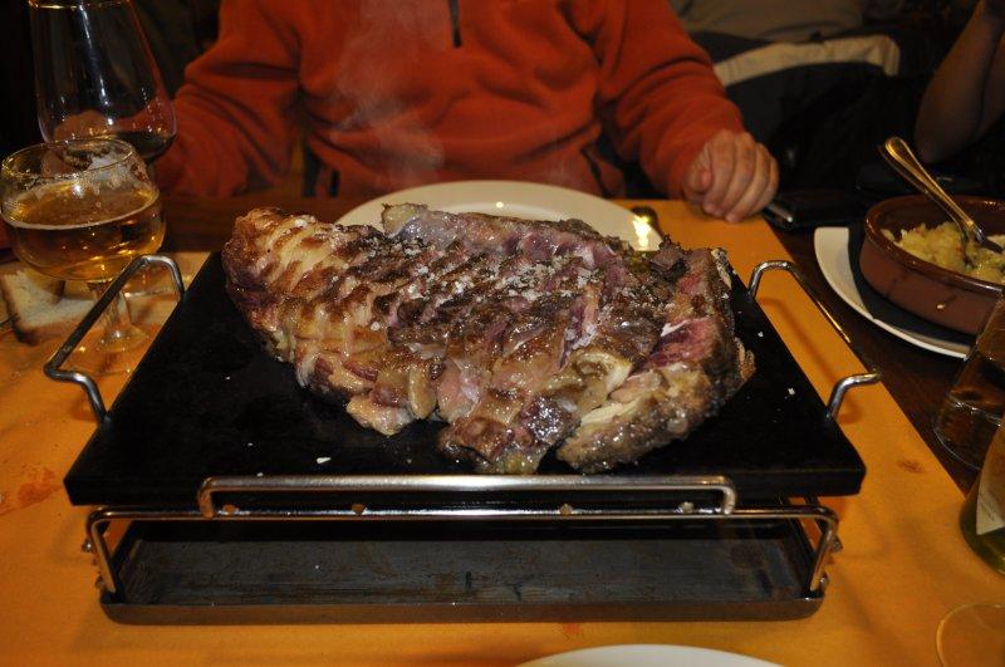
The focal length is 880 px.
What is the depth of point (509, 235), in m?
0.461
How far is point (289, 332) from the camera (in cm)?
42.5
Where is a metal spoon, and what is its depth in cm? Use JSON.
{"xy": [934, 191], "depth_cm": 55.6}
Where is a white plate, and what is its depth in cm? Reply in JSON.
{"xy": [516, 206], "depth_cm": 65.3}
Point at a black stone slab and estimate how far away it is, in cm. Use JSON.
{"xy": [290, 425], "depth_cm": 39.8}
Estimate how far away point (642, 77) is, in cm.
84.5
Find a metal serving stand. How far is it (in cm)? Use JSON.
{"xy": [460, 539], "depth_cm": 40.9}
